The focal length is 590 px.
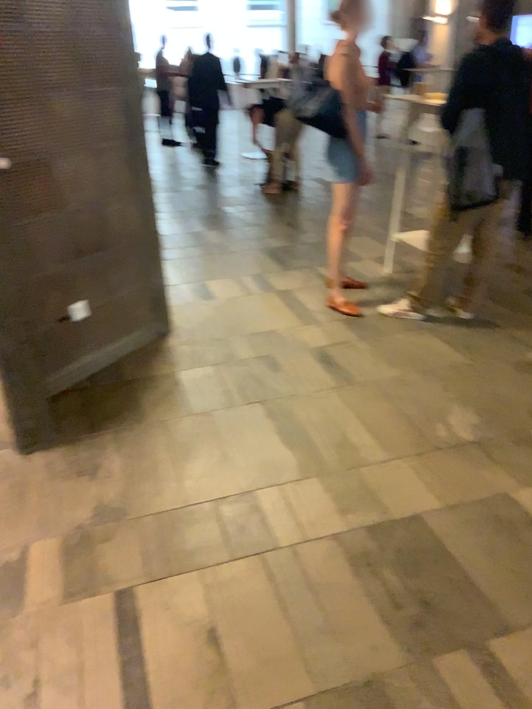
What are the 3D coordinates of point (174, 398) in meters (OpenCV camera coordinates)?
(-0.43, 0.25, 2.84)

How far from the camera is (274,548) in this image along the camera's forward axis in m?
1.94

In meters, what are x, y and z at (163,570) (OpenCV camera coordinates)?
(-0.32, 0.71, 1.86)

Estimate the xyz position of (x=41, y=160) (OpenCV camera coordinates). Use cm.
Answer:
(-96, -80, 255)

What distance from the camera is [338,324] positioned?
11.7 ft

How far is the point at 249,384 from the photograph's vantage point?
294 cm

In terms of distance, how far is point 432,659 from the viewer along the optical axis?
1.55m

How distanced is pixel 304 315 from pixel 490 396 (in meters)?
1.31

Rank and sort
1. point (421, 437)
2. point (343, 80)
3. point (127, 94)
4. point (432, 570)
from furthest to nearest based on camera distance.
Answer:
point (343, 80), point (127, 94), point (421, 437), point (432, 570)

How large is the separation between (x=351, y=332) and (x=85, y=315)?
4.89ft

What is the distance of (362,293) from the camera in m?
3.93

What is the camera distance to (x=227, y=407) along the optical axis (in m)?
2.75

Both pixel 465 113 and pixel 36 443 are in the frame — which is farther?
pixel 465 113

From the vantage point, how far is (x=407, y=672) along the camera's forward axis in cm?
152

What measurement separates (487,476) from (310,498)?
680mm

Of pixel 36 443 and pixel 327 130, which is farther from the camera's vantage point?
pixel 327 130

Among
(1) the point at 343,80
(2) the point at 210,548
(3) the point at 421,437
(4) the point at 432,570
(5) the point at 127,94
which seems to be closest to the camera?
(4) the point at 432,570

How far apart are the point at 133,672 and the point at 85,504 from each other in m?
0.75

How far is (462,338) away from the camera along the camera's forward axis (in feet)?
10.9

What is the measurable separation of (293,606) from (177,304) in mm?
2561

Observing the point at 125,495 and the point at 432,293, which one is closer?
the point at 125,495

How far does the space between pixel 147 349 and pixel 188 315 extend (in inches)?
19.8

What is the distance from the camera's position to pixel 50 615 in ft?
5.67
